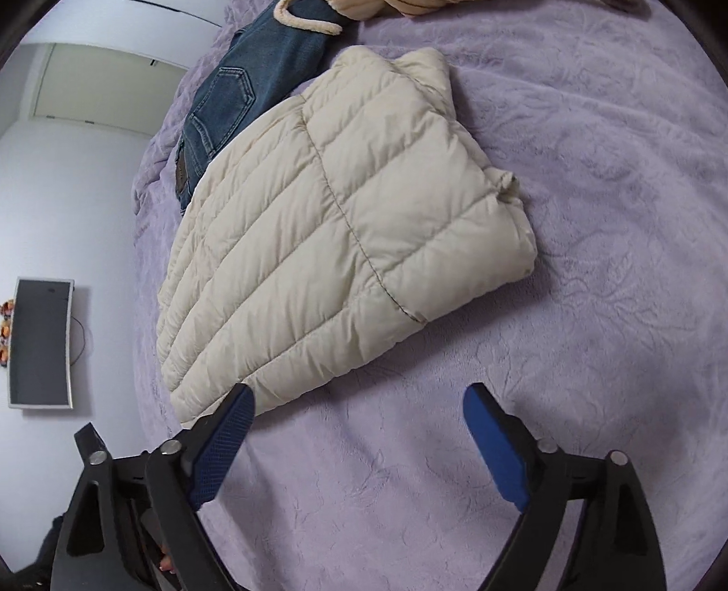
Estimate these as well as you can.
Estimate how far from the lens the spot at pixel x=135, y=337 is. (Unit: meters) Looks like 0.70 m.
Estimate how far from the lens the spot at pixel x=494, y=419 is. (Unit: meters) Looks like 0.08 m.
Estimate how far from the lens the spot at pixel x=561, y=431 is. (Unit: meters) Looks like 0.12 m.
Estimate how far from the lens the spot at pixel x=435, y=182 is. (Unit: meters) Looks like 0.11 m.
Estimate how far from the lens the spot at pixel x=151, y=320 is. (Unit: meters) Looks like 0.59 m.
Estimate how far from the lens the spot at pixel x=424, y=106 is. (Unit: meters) Looks like 0.12 m.
